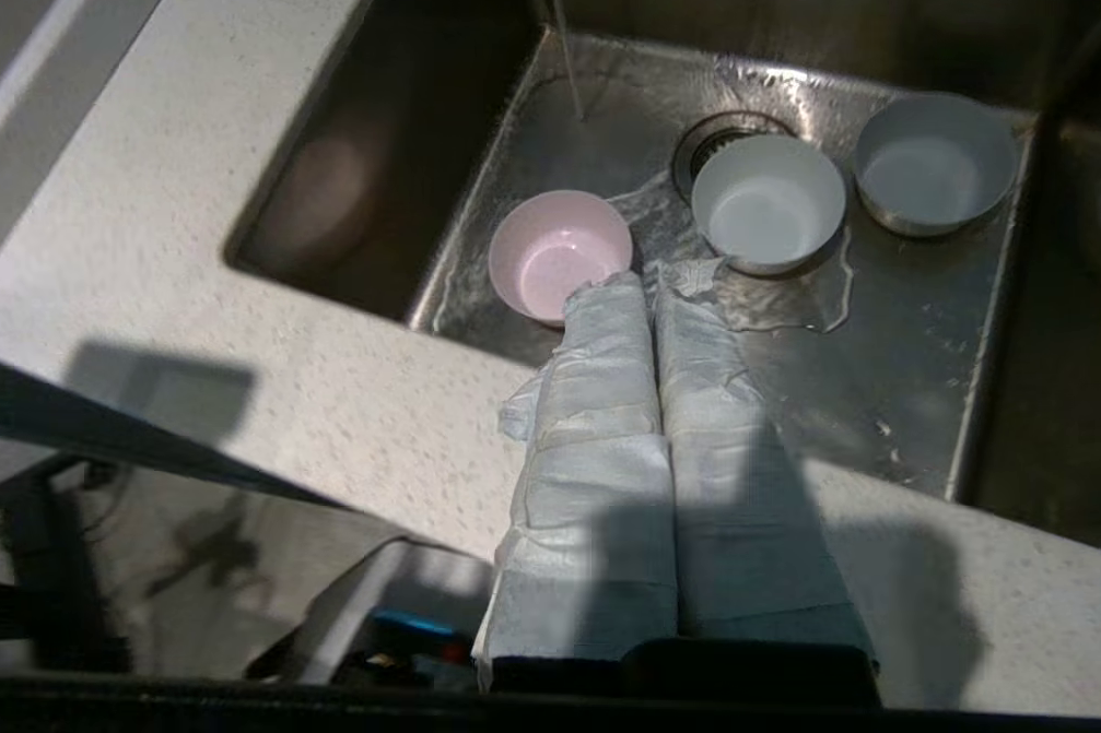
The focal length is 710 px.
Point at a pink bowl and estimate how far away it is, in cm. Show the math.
Position in the image: (560, 253)
Edges: (501, 298), (611, 204)
Span in the image = √((611 − 501)² + (298 − 204)²) = 145 px
True span ≈ 12.4 cm
Distance = focal length × true span / span in the image = 710 × 12.4 / 145 = 60.7 cm
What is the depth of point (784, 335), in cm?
57.9
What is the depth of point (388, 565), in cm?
88.4
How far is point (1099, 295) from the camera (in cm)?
39.9
